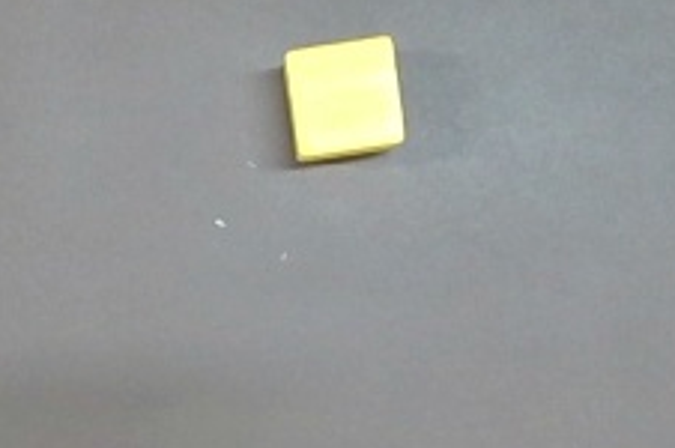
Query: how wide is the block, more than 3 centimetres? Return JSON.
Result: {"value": true}
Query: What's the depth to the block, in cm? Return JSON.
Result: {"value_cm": 53.6}
